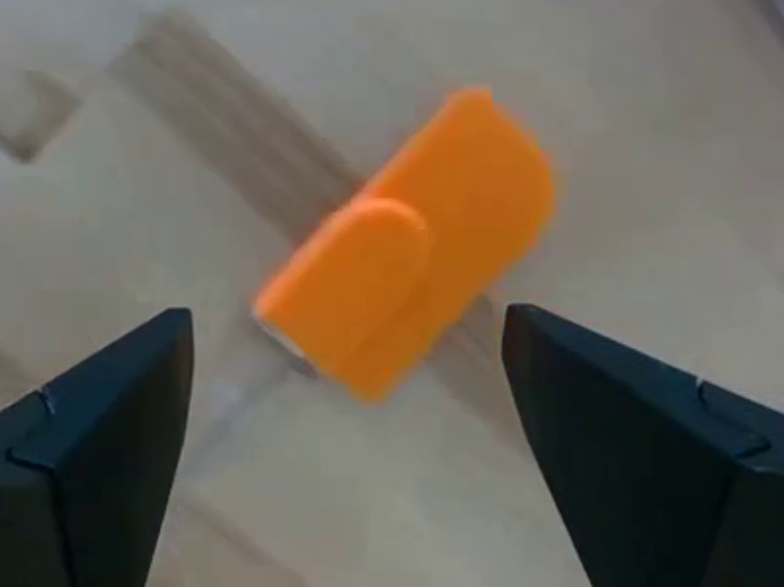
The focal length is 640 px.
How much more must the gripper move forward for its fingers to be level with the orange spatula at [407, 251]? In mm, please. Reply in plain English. 18 mm forward.
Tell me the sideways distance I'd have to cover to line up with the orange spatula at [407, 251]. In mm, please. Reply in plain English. Roughly 10 mm right.
